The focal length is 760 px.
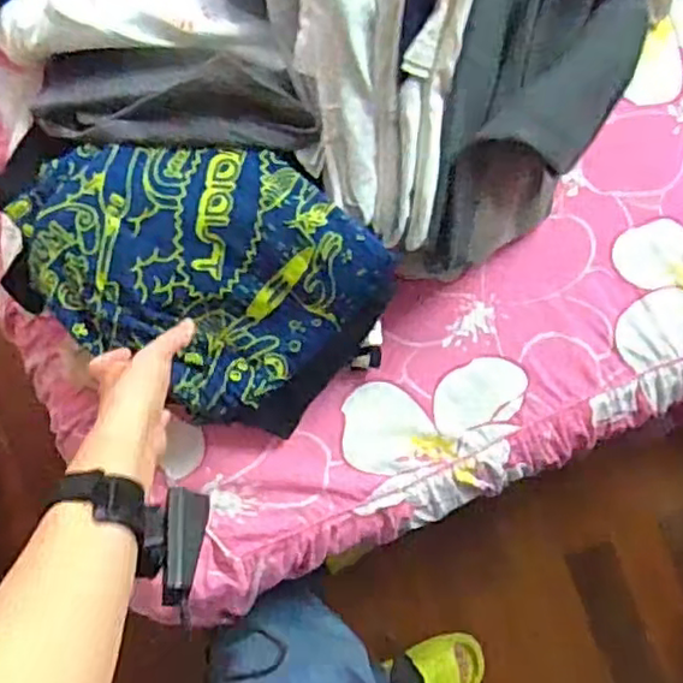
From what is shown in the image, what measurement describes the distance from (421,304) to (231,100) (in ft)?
0.942

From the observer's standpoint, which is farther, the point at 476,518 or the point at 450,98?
the point at 476,518

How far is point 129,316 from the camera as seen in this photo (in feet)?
2.120

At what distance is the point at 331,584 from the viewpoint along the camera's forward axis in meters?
1.303

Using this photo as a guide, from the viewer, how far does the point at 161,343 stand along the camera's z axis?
58.4 centimetres

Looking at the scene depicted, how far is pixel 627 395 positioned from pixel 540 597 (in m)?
0.689

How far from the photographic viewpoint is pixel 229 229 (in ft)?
2.044

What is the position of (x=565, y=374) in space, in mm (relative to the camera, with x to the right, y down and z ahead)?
(232, 34, 785)

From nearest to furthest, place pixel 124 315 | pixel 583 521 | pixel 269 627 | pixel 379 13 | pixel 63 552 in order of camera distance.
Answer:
1. pixel 63 552
2. pixel 379 13
3. pixel 124 315
4. pixel 269 627
5. pixel 583 521

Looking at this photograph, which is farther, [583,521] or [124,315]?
[583,521]

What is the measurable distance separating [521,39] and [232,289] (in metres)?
0.306

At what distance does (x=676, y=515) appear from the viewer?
1.455 meters

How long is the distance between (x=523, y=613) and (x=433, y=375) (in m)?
0.768

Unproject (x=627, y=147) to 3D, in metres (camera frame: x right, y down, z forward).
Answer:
(0.306, -0.208, 0.807)

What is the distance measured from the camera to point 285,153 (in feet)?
2.072

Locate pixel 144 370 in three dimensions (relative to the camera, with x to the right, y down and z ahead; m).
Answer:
(-0.143, 0.021, 0.558)

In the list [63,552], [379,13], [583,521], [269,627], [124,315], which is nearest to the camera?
[63,552]

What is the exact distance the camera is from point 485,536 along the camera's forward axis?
4.466ft

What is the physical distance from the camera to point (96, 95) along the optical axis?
61.6cm

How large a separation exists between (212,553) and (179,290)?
278 mm

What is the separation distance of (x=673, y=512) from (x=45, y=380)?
3.905ft

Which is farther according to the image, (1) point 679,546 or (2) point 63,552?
(1) point 679,546

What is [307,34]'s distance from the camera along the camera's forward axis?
1.970 feet
